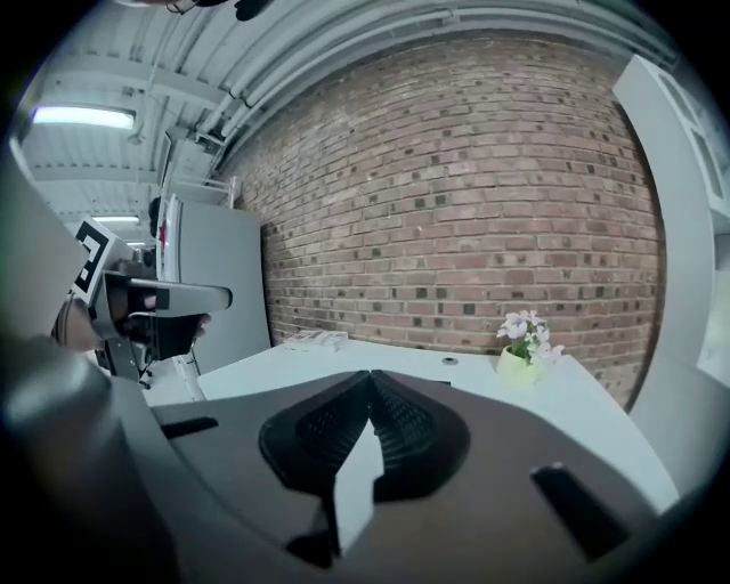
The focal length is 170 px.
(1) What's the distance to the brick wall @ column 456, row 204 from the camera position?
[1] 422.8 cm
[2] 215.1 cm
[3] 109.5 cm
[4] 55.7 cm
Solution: [4] 55.7 cm
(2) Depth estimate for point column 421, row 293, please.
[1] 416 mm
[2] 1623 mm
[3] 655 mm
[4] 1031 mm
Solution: [3] 655 mm
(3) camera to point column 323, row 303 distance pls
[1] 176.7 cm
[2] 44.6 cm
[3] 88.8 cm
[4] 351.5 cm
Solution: [3] 88.8 cm
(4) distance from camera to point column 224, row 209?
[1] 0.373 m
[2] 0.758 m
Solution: [2] 0.758 m
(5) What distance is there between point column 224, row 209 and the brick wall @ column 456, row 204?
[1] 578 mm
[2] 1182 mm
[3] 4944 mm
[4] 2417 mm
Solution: [2] 1182 mm
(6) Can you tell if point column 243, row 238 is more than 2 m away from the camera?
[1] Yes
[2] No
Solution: [2] No
